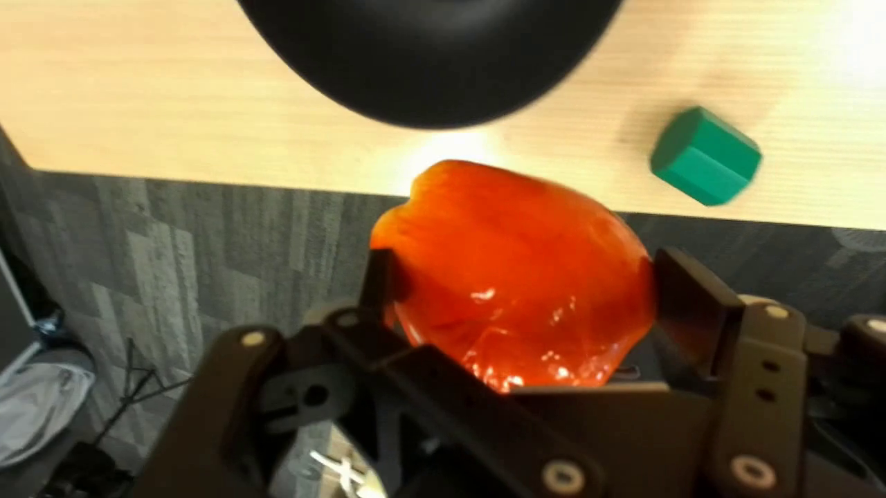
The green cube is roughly 5.4 cm across.
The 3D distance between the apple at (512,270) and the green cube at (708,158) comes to 17.4 cm.
